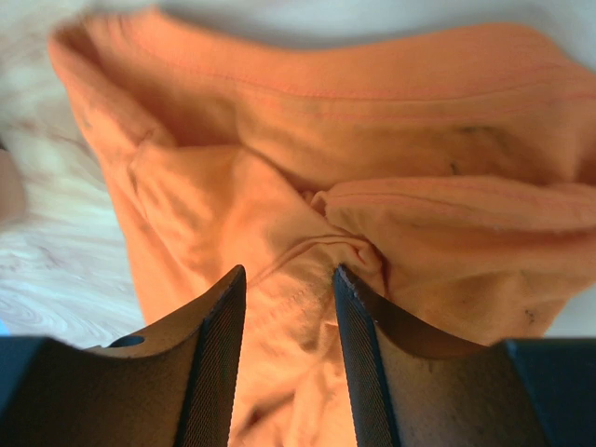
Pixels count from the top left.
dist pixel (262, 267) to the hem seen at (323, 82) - 7 cm
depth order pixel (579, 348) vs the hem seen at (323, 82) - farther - the hem seen at (323, 82)
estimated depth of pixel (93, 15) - 16 cm
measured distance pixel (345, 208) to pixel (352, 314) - 4 cm
